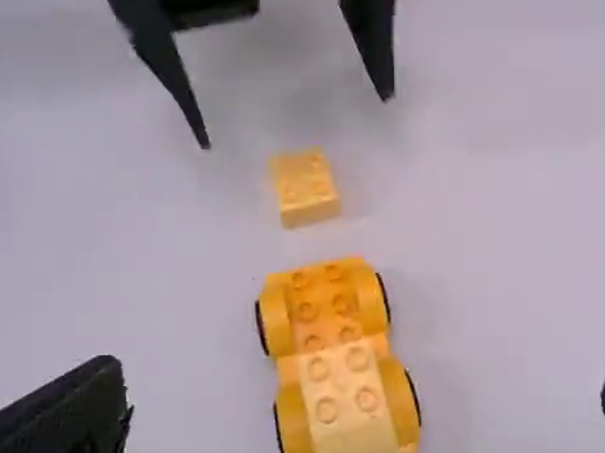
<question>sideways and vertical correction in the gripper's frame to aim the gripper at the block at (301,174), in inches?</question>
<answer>left 1.4 and down 1.5</answer>
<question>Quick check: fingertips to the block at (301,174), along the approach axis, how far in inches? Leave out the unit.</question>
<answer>7.3</answer>
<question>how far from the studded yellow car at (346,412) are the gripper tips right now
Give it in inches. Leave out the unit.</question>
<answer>4.4</answer>
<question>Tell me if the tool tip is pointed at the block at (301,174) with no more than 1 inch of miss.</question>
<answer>no</answer>
